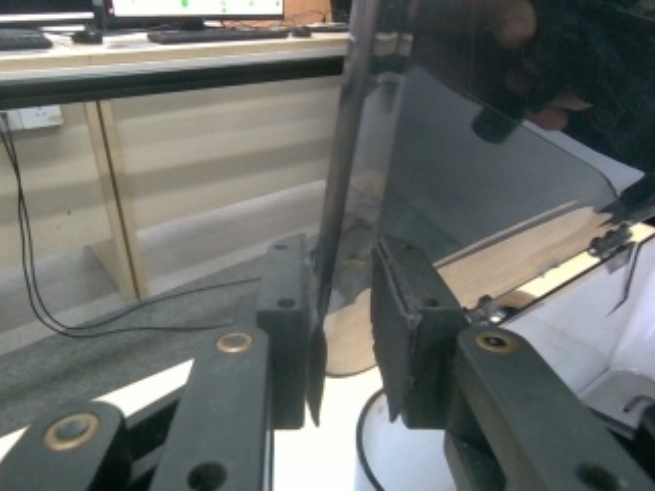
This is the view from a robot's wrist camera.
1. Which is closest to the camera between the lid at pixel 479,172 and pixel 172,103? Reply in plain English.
The lid at pixel 479,172.
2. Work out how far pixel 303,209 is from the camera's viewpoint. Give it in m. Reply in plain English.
The depth is 2.01 m.
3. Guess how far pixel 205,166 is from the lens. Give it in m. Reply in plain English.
That's 1.33 m.
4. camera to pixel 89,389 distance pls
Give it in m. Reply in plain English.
The camera is 1.07 m from pixel 89,389.
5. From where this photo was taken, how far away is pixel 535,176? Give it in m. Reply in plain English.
The camera is 0.18 m from pixel 535,176.
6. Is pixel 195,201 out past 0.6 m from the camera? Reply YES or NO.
YES
